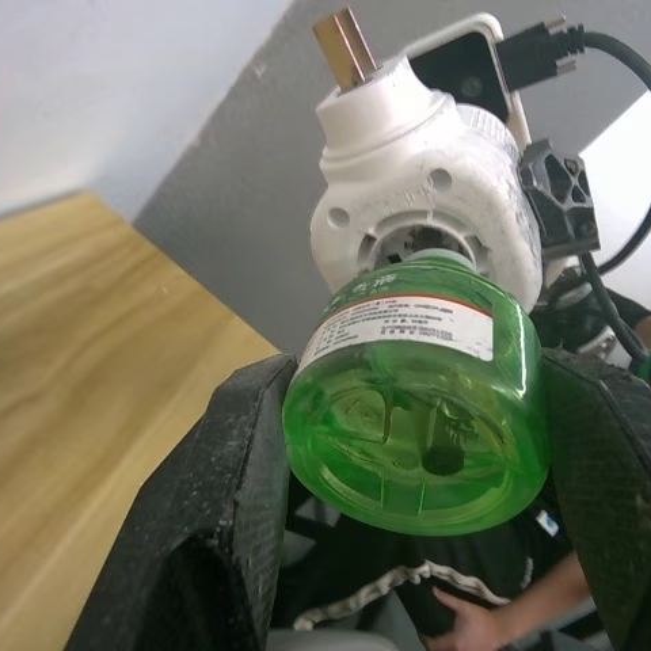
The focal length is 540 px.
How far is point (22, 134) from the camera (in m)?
0.360
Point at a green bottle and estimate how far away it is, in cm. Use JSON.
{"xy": [415, 421], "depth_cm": 8.9}
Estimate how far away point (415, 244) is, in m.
0.144
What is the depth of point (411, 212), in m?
0.139
